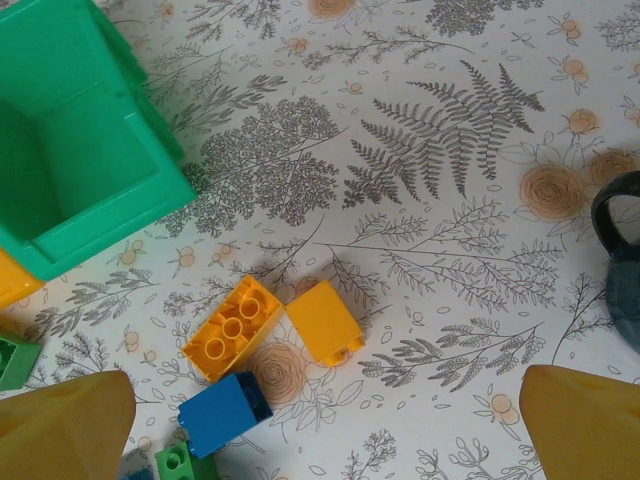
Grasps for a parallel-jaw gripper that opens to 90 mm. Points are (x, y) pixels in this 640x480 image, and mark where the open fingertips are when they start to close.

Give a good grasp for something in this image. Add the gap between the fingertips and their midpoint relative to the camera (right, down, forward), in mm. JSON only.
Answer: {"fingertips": [[294, 351], [365, 302]], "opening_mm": 54, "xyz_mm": [5, 55, 246]}

